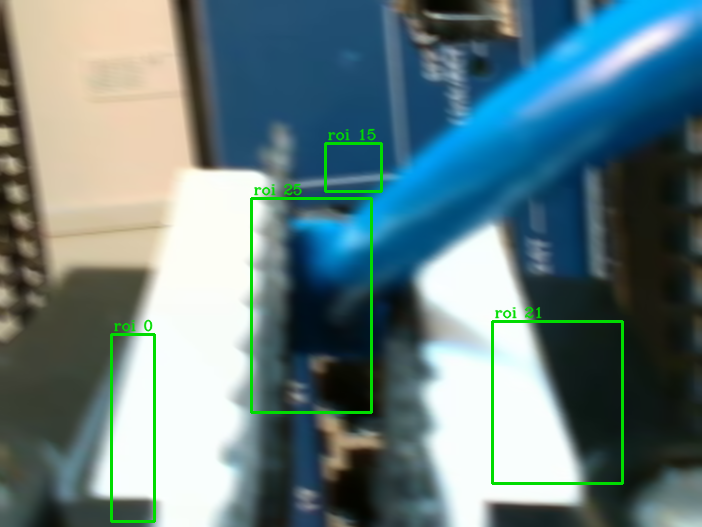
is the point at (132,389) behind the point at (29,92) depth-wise Nope.
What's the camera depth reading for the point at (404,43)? 4.5 inches.
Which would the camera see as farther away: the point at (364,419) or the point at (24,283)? The point at (24,283).
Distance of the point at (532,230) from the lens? 4.7 inches.
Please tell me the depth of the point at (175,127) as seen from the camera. 117.7 inches.
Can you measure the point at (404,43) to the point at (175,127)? 116.3 inches.
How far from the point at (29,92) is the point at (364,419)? 125.1 inches.
